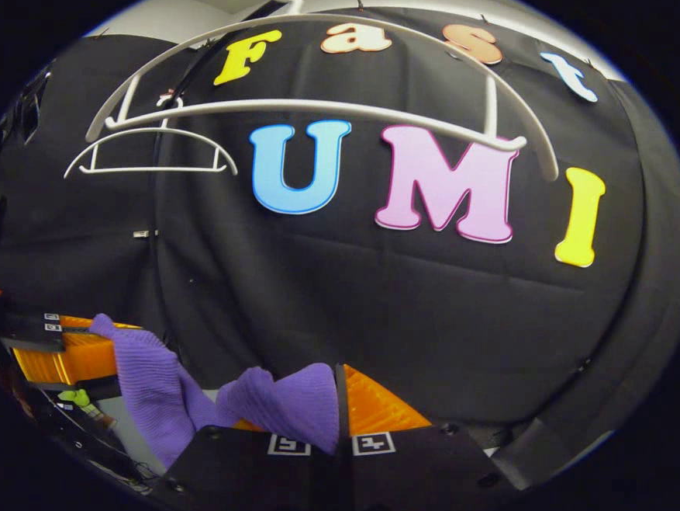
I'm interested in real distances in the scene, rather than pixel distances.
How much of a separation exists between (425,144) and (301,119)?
348mm

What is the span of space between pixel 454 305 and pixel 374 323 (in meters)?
0.22

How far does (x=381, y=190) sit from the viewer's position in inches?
22.62

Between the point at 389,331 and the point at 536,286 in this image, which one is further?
the point at 389,331

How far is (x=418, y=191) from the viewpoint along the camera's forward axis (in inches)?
21.46

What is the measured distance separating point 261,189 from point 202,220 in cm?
24.8

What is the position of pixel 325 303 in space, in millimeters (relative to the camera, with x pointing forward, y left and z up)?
(684, 41, -153)

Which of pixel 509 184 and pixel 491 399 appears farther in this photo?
pixel 491 399

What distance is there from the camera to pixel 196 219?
72.2 centimetres

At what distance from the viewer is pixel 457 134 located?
0.11 metres

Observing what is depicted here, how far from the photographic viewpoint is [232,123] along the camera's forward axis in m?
0.66

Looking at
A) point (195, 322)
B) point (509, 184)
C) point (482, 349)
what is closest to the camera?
point (509, 184)

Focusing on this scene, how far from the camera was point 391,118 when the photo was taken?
0.10 metres

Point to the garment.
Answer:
[156,377]

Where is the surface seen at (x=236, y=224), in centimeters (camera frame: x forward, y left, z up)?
(71.7, 32.3, 11.1)

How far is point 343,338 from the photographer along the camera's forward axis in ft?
2.27

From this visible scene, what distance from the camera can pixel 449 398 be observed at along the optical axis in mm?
623

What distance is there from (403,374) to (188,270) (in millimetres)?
815
